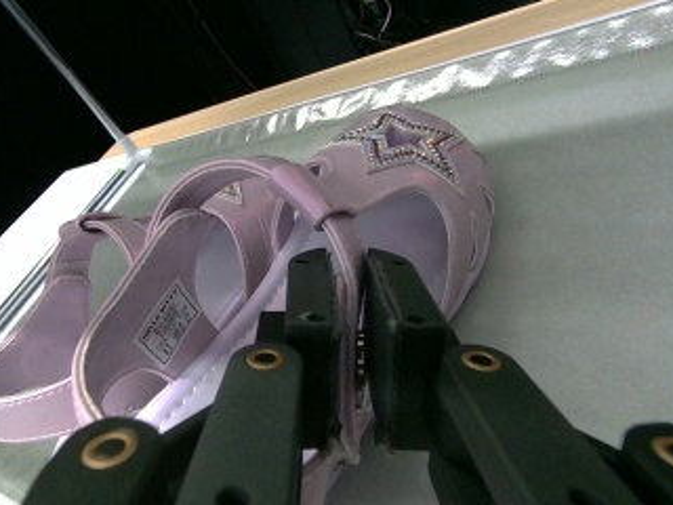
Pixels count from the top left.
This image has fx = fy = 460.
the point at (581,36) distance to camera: 9 inches
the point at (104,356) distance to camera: 5 inches
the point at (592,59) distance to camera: 8 inches
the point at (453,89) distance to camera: 10 inches
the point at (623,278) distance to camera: 6 inches
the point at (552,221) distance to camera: 6 inches
